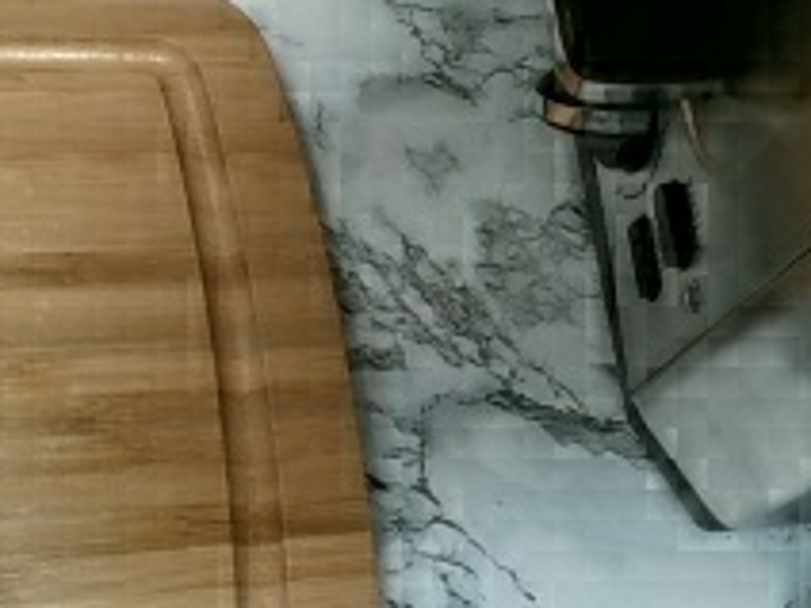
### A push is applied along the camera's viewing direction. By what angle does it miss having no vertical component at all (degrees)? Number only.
68

